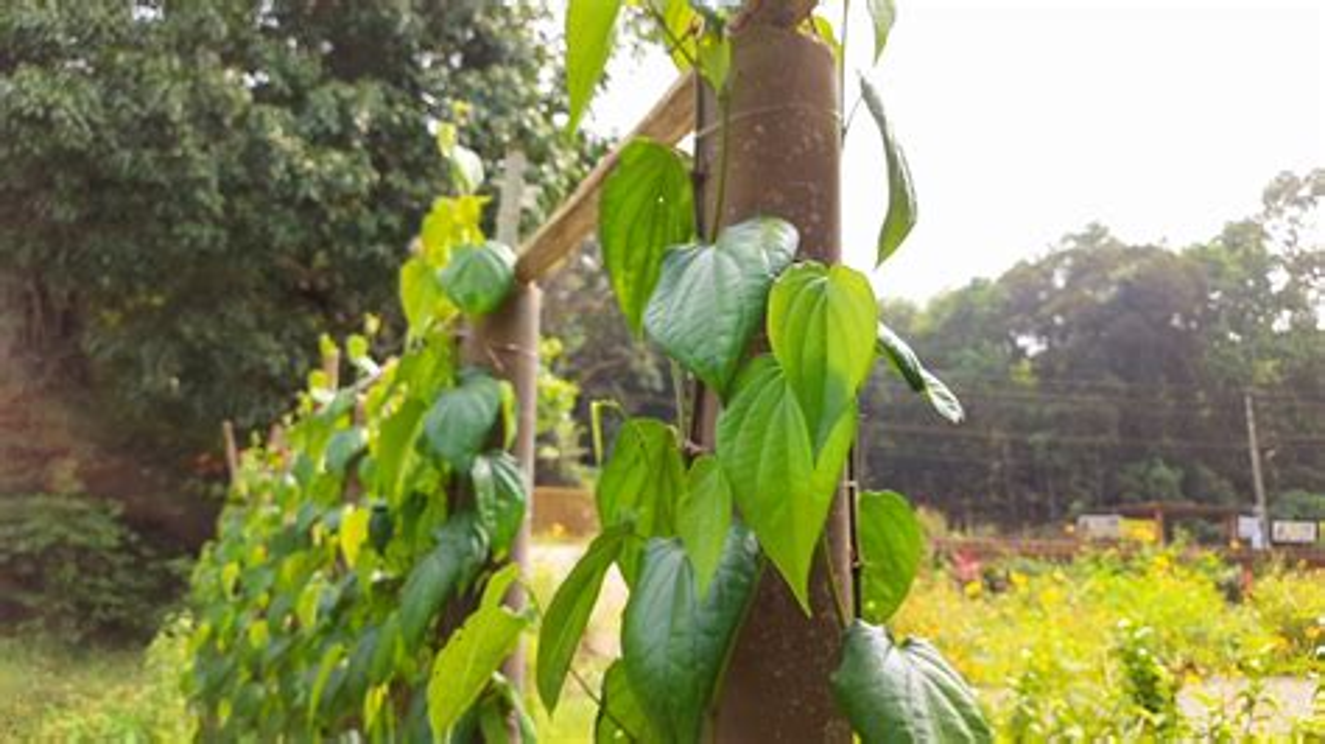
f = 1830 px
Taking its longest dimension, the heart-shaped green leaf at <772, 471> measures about 14 cm.
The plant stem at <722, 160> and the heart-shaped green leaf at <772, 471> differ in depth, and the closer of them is the heart-shaped green leaf.
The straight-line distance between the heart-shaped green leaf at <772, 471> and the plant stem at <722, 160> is 25 cm.
